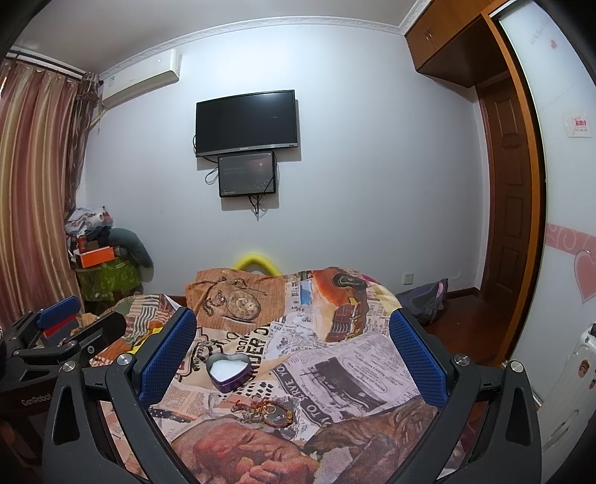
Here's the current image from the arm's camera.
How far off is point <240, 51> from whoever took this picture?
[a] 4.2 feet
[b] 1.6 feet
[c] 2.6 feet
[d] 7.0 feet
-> [a]
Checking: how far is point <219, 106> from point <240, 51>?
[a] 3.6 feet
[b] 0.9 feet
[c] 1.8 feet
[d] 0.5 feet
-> [c]
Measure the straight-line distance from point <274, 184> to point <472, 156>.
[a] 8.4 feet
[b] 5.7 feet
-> [b]
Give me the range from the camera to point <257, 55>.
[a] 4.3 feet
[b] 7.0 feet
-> [a]
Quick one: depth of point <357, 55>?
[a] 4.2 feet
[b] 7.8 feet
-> [a]
